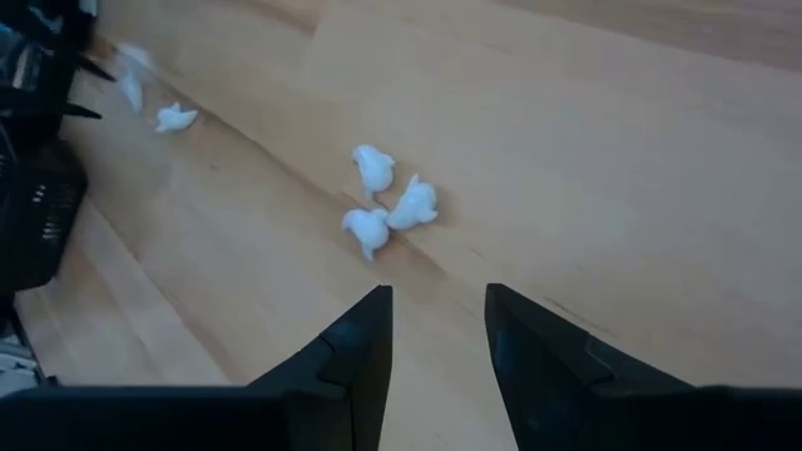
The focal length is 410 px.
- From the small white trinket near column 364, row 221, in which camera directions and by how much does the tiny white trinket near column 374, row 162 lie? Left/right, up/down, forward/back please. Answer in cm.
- 0.5 centimetres right; 2.7 centimetres up; 0.1 centimetres back
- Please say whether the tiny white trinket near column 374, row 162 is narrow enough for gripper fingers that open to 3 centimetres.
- Yes
